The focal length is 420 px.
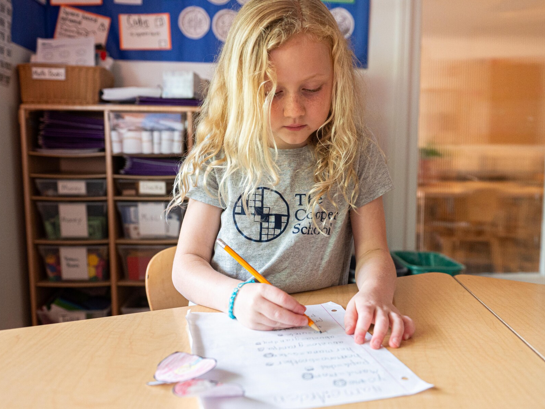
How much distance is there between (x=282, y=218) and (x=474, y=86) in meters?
1.88

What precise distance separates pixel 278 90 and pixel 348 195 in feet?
0.93

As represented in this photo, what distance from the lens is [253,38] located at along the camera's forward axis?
81 cm

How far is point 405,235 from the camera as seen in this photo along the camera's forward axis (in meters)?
2.38

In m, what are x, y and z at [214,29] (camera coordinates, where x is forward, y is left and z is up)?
(2.19, 0.30, 0.90)

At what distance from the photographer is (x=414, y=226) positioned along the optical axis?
7.87 ft

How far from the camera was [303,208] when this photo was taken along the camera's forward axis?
0.94m

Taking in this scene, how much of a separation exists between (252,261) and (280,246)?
7 centimetres

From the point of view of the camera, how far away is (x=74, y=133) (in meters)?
1.95

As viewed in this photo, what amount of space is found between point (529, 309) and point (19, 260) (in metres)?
2.05

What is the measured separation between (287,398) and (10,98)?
2003 millimetres

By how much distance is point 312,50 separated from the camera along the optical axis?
0.81m

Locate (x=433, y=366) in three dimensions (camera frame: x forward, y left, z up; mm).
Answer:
(537, -206, -207)

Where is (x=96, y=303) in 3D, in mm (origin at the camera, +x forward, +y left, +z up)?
(2122, 873, -489)

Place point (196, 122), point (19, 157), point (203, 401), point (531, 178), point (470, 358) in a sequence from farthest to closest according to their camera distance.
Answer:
point (531, 178)
point (19, 157)
point (196, 122)
point (470, 358)
point (203, 401)

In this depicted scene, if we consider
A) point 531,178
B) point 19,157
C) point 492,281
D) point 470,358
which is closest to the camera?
point 470,358

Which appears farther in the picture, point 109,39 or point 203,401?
point 109,39

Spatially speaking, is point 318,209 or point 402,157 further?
point 402,157

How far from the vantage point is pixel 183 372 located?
0.51 m

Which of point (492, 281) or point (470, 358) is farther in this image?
point (492, 281)

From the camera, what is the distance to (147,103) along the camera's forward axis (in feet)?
6.32

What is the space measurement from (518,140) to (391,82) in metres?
0.81

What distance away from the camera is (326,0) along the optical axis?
7.11ft
